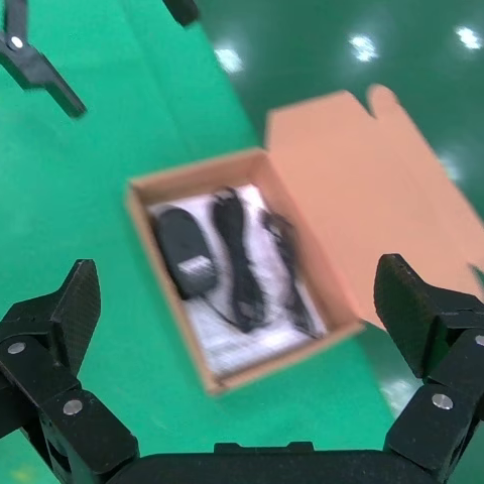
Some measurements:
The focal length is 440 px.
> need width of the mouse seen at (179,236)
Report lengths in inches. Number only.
2.1
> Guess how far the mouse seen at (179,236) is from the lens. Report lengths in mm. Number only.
509
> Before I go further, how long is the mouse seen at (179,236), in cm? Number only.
11.1
